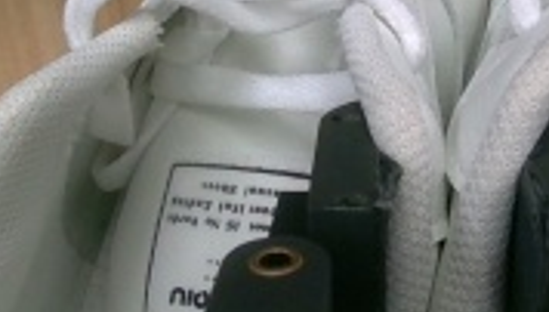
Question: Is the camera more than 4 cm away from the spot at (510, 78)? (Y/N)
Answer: Y.

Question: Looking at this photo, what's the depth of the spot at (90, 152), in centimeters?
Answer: 12

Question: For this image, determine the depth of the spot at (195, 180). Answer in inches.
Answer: 5

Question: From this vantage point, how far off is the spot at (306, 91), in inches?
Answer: 5

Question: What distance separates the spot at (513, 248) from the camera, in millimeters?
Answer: 85

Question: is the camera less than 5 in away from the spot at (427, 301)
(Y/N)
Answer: Y.

